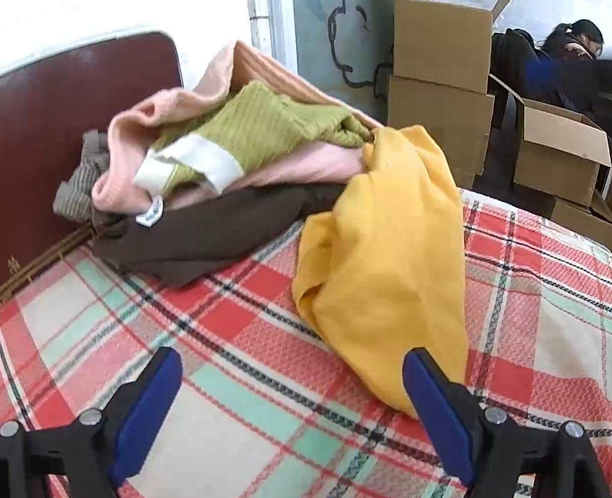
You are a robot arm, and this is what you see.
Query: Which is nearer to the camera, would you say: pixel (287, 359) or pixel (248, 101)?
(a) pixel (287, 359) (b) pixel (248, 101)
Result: a
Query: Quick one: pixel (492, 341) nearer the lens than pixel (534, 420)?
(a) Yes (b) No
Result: b
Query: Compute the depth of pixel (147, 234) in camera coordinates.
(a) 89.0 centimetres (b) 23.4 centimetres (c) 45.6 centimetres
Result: b
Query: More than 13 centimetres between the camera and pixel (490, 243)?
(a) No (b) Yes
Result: b
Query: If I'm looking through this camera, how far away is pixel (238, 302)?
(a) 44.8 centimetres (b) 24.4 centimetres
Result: b
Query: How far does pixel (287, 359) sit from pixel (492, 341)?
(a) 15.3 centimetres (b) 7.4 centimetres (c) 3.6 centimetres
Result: a
